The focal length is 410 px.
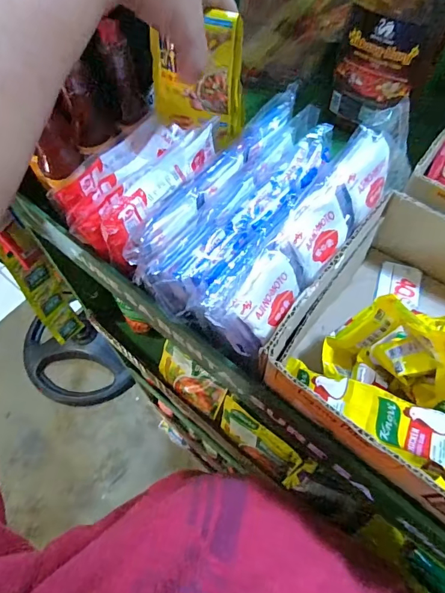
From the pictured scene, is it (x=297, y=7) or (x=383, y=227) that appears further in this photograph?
(x=297, y=7)

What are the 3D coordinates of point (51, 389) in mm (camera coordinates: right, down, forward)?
(-632, 343, 1500)

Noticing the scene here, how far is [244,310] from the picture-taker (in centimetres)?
25.7

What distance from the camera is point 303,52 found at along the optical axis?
46.8cm

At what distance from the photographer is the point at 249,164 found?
34.5 centimetres

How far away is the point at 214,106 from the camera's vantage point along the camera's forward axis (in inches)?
13.39

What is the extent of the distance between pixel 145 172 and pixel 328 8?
286mm

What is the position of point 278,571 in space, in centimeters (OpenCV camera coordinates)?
(3.5, 17.2, 25.5)

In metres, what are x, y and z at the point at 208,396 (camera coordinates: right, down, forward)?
(-0.019, 0.136, 0.556)

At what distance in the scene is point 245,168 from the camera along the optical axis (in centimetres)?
34.2

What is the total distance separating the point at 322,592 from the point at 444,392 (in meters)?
0.15

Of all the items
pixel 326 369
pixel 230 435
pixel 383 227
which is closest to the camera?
pixel 326 369

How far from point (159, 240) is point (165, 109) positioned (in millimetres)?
133

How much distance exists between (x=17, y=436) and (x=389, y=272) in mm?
1511

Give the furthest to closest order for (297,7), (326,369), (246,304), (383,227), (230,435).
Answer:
(230,435)
(297,7)
(383,227)
(326,369)
(246,304)

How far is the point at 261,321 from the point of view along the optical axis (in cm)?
26.6

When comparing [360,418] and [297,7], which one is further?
[297,7]

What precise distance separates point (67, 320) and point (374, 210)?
65.5 cm

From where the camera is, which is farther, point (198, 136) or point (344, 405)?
point (198, 136)

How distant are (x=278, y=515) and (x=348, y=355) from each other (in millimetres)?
128

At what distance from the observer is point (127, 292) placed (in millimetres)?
350

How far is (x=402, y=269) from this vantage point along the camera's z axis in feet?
1.20

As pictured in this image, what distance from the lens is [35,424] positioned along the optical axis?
1.48 metres
